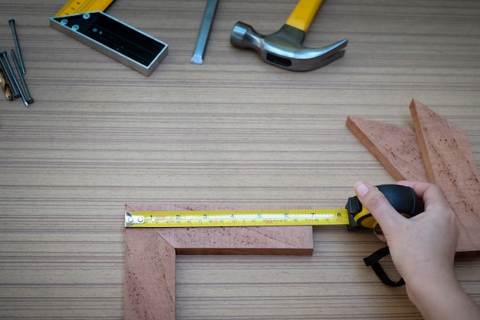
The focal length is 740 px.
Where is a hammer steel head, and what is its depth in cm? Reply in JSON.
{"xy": [285, 47], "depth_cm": 80.7}
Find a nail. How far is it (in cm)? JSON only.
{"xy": [17, 44], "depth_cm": 81.0}
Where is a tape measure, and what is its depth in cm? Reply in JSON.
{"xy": [281, 216], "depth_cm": 71.9}
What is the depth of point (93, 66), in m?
0.81
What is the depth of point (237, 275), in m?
0.71
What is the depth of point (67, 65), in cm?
80.9
